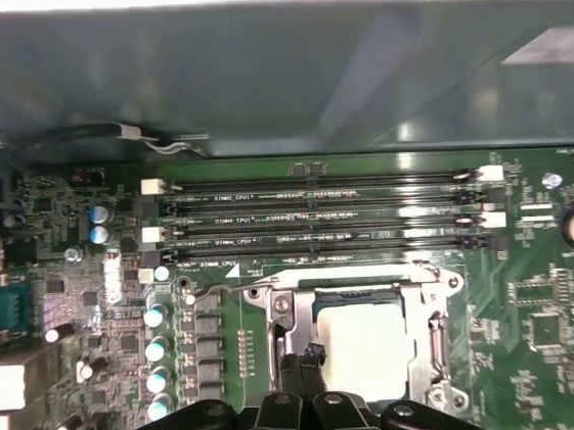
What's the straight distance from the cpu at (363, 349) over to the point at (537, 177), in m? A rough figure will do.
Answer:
The 3D distance between the cpu at (363, 349) and the point at (537, 177) comes to 0.12 m.
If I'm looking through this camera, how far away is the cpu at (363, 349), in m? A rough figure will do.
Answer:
The cpu at (363, 349) sits 0.18 m from the camera.
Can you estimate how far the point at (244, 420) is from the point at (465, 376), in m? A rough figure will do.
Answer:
As the crow flies, the point at (465, 376) to the point at (244, 420) is 0.13 m.
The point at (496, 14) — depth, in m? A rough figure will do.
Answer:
Relative to the camera, the point at (496, 14) sits at a depth of 0.07 m.
